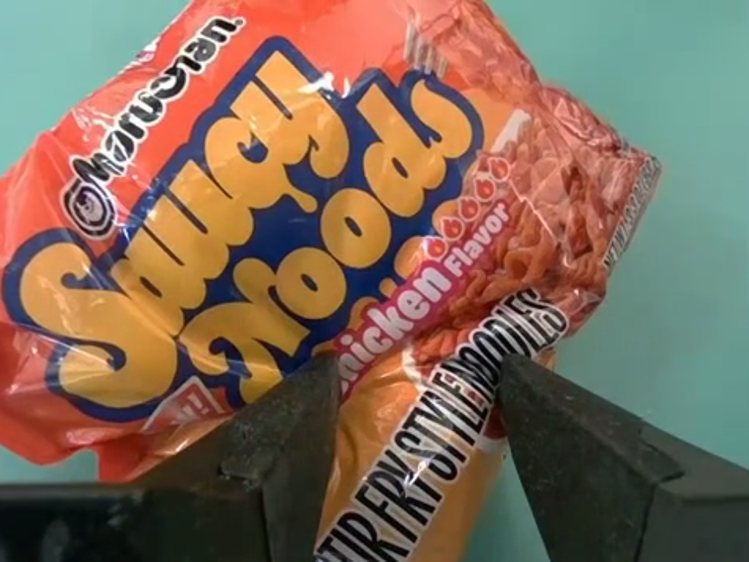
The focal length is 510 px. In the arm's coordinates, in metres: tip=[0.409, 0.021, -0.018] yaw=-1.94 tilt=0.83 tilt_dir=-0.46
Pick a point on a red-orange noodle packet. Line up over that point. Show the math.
Red-orange noodle packet: pixel (292, 237)
Going straight down, the gripper lands at: (420, 378)
Gap right in the image ≈ -0.028 m
Gap up in the image ≈ 0.022 m
Image right, in the arm's axes = (cos(yaw), sin(yaw)) = (cos(-1.94), sin(-1.94)) = (-0.361, -0.933)
Image up, in the arm's axes = (-sin(yaw), cos(yaw)) = (0.933, -0.361)
Move = gap right × image right + gap up × image up = -0.028 × (-0.361, -0.933) + 0.022 × (0.933, -0.361) = (0.031, 0.018) m
Goal = tip + move = (0.409, 0.021) + (0.031, 0.018) = (0.440, 0.039) m
Length of the move = √(0.031² + 0.018²) = 0.036 m
Lined up already (within 0.02 m)? 0.036 ≥ 0.02, so no
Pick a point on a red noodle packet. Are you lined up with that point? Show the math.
Red noodle packet: pixel (324, 237)
Going straight down, the gripper lands at: (420, 378)
Gap right in the image ≈ -0.022 m
Gap up in the image ≈ 0.023 m
Image right, in the arm's axes = (cos(yaw), sin(yaw)) = (cos(-1.94), sin(-1.94)) = (-0.361, -0.933)
Image up, in the arm's axes = (-sin(yaw), cos(yaw)) = (0.933, -0.361)
Move = gap right × image right + gap up × image up = -0.022 × (-0.361, -0.933) + 0.023 × (0.933, -0.361) = (0.029, 0.012) m
Goal = tip + move = (0.409, 0.021) + (0.029, 0.012) = (0.438, 0.033) m
Length of the move = √(0.029² + 0.012²) = 0.031 m
Lined up (within 0.02 m)? 0.031 ≥ 0.02, so no
